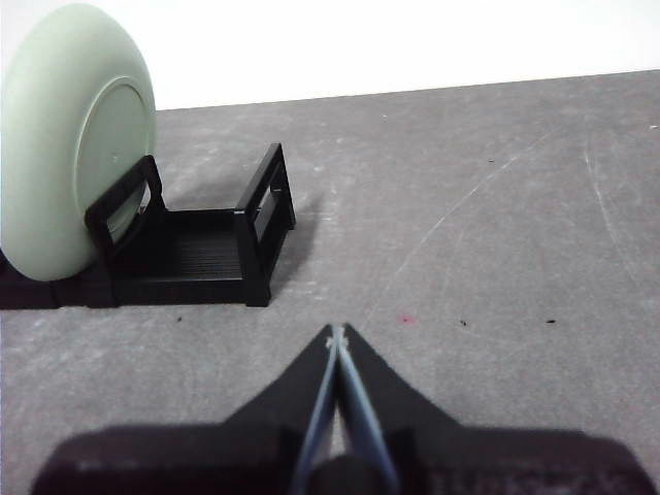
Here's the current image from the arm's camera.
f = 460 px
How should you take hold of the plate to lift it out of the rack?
Gently pinch its rim and lift straight up.
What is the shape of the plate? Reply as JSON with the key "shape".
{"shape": "round"}
How far from the camera would you say the green plate at (67, 144) is? Roughly is fine.
11 in or so.
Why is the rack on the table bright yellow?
The rack isn't yellow; it's black.
